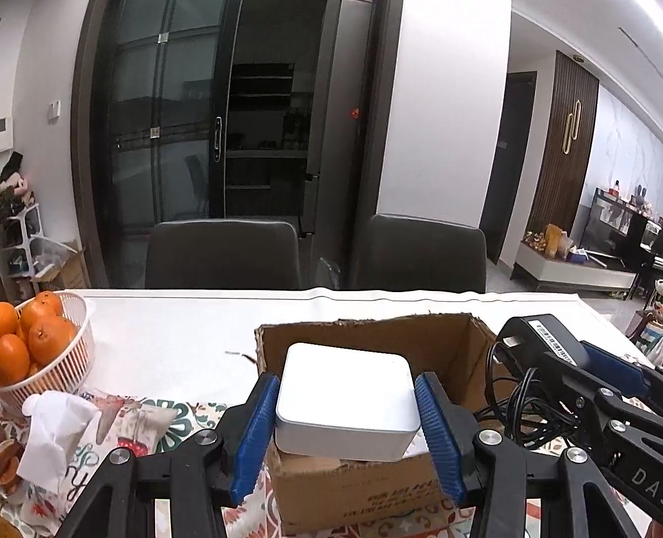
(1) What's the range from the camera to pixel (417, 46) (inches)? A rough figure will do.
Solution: Estimated at 43 in.
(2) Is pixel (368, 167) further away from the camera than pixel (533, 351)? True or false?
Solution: true
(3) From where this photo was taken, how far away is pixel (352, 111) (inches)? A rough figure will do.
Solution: It's about 56 in away.
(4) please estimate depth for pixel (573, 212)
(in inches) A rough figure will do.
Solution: 94 in.
